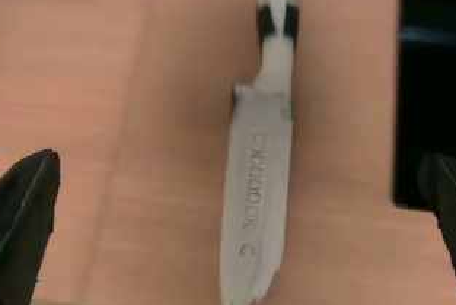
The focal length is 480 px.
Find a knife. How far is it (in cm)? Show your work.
Location: (257, 191)
Edge pixels: (229, 133), (292, 138)
Apparent size = √((292 − 229)² + (138 − 133)²) = 63 px
Physical size ≈ 4.4 cm
Distance from the camera = focal length × physical size ÷ apparent size = 480 × 4.4 ÷ 63 = 33.5 cm
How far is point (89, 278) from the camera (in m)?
0.32
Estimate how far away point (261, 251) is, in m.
0.30
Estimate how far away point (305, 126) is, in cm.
33.6
